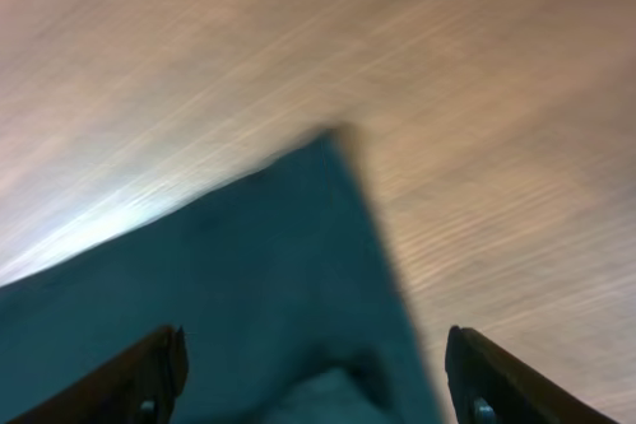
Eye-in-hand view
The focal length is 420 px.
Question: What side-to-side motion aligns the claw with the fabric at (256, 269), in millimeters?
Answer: About 38 millimeters left, I think.

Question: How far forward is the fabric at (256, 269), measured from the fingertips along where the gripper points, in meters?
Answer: 0.14 meters from the fingertips.

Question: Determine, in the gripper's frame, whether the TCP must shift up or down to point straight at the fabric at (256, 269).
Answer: It's down.

